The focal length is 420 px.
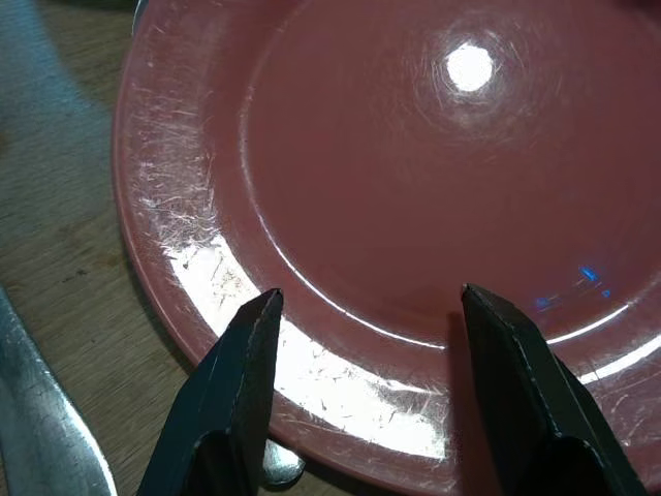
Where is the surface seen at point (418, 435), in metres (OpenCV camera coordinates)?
(0.020, 0.045, 0.100)

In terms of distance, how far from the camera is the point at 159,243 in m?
0.130

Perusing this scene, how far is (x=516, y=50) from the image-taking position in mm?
136

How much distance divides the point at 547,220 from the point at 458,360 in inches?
1.84

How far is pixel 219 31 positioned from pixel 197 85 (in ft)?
0.067

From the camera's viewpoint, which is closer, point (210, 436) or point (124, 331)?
point (210, 436)

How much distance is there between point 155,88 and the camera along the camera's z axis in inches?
5.19

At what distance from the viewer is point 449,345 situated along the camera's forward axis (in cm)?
11.6

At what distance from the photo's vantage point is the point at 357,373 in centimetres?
11.4

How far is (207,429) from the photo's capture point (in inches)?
2.67

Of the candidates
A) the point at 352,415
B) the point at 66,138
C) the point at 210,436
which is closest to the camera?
the point at 210,436

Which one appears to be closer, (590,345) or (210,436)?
(210,436)

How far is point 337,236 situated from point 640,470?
0.090 metres

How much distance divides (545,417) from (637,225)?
0.083 meters

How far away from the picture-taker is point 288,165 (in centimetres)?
12.5

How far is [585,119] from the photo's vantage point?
123mm

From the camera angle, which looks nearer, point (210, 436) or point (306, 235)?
point (210, 436)

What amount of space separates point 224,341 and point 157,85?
0.285ft

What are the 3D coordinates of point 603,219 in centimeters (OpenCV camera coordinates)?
(7.7, -0.8, 12.0)

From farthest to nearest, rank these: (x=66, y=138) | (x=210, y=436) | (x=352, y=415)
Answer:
(x=66, y=138), (x=352, y=415), (x=210, y=436)

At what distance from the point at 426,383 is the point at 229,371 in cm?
5.7

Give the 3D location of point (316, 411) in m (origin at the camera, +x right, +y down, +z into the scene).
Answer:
(-0.005, 0.044, 0.112)

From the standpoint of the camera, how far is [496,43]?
13.7cm
